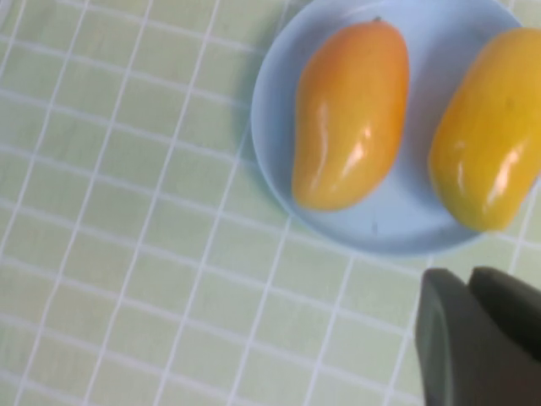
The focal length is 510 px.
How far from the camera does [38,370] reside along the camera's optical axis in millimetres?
363

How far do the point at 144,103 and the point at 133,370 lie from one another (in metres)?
0.188

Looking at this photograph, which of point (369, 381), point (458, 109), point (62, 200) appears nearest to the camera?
point (458, 109)

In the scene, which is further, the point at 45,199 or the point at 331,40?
the point at 45,199

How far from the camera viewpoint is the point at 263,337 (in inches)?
13.67

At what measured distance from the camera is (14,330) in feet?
1.205

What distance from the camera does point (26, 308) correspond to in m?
0.368

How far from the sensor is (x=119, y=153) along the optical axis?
1.214 ft

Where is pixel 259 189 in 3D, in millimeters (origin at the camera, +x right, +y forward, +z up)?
(-6, 356, 17)

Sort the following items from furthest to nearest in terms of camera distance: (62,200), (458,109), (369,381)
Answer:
1. (62,200)
2. (369,381)
3. (458,109)

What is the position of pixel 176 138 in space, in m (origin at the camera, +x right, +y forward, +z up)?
(-0.066, 0.366, 0.054)

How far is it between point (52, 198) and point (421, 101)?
268mm

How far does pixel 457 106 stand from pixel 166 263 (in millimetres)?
214

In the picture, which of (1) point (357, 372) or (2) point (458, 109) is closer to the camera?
(2) point (458, 109)

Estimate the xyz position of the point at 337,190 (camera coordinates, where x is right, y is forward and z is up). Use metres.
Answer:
(0.041, 0.304, 0.014)

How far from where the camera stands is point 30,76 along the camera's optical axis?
0.383 m

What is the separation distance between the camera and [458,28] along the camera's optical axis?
34.0 centimetres

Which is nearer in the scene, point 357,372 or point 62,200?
point 357,372

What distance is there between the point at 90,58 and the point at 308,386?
0.279 meters

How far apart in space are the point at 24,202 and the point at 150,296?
0.116 m

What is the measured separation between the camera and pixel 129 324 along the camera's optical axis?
0.358 meters

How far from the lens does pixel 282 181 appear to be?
1.142 ft

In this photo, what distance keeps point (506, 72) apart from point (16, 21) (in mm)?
344
